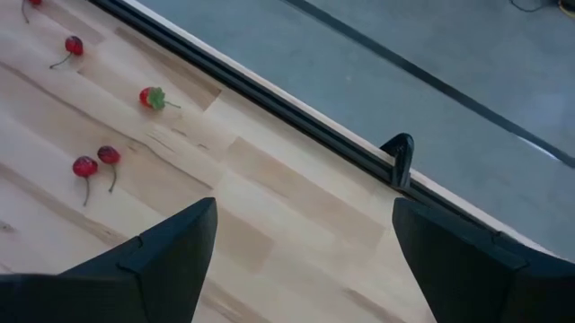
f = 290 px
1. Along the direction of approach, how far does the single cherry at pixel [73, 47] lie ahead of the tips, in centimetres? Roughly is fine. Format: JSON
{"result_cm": 30}
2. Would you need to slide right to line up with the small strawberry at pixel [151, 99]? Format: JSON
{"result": false}
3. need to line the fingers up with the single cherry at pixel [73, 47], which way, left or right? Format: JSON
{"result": "left"}
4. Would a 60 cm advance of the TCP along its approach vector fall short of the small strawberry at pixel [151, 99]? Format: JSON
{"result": false}
